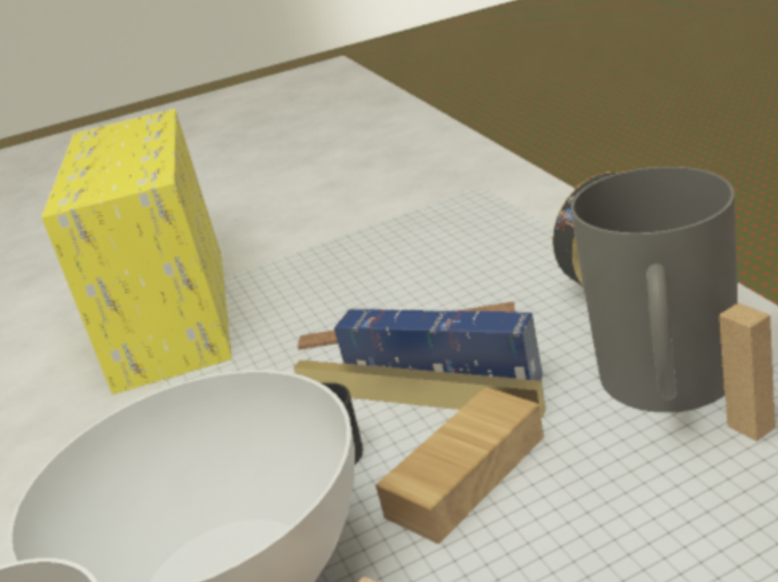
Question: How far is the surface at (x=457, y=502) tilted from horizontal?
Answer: 90 degrees.

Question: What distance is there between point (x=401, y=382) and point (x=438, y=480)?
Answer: 4.3in.

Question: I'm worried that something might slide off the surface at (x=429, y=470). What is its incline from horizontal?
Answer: 0 degrees.

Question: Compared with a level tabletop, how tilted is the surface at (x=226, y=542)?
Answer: 0 degrees.

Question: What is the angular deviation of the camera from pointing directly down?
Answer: 63 degrees.

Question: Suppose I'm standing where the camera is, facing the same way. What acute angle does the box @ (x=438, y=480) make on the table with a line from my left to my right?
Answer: 47 degrees.

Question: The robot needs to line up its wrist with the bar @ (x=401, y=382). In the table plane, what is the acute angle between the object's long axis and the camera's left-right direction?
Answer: 27 degrees.

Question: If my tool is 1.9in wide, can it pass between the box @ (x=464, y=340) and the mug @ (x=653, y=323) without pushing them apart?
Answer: No.

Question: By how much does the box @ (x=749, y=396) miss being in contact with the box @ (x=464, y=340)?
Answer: 4.6in.

